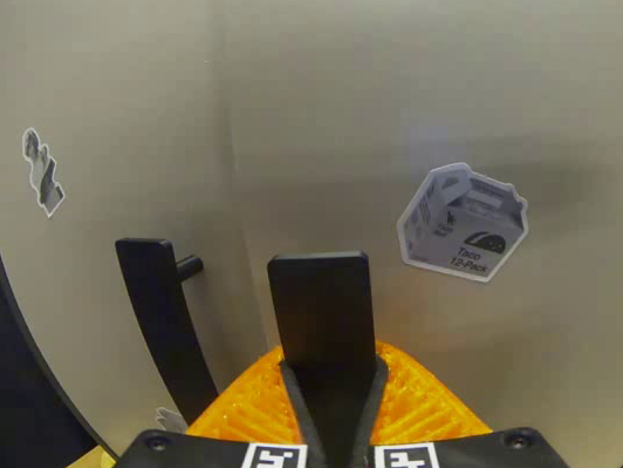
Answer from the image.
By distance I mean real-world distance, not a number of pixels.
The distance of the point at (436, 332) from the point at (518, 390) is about 6.0 centimeters.
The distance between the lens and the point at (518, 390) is 14.6 centimeters.
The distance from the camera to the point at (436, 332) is 14.6 centimeters.
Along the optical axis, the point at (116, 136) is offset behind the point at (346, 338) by 5.1 centimeters.
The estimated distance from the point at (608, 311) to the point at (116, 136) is 24.7 centimeters.
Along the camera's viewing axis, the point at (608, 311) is 12.3 centimeters out.
